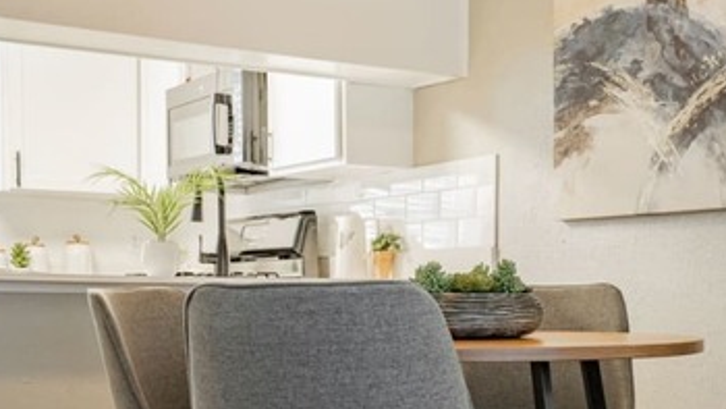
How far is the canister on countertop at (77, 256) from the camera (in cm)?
560.9
